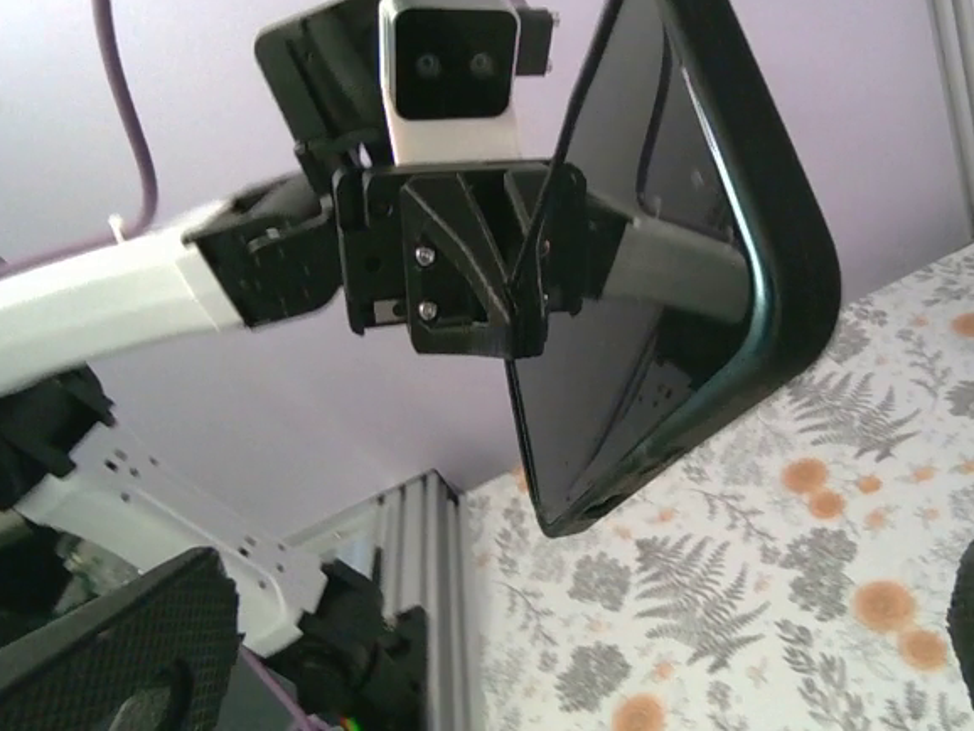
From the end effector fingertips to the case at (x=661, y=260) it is 5.6 cm.
